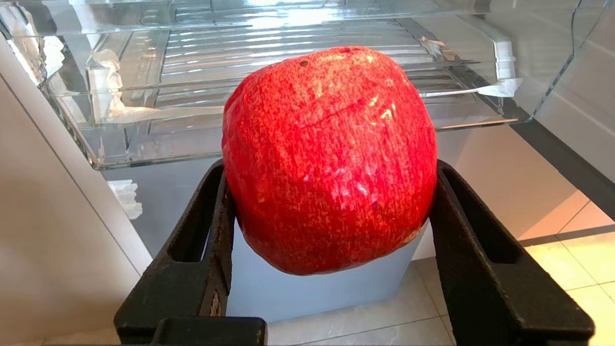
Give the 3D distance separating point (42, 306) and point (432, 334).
42 in.
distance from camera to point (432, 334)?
37 in.
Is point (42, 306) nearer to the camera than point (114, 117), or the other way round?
Point (114, 117).
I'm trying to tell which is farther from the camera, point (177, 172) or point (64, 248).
Point (64, 248).
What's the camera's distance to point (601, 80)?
11 in.
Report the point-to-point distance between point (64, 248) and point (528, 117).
34 in.
